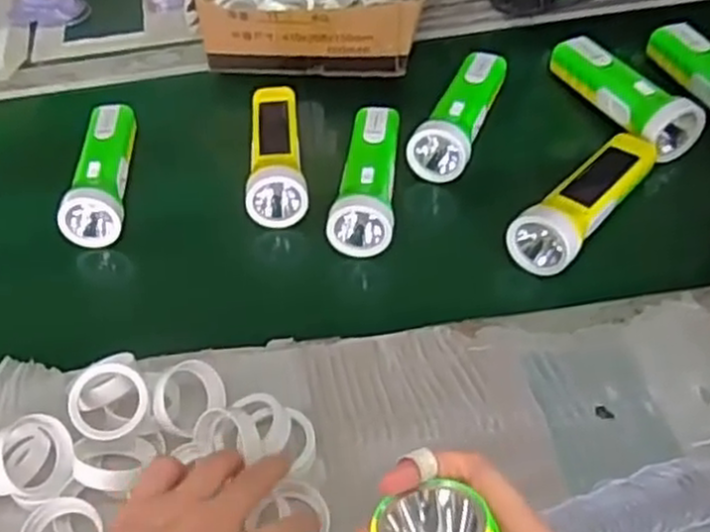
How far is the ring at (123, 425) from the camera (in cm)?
49.8
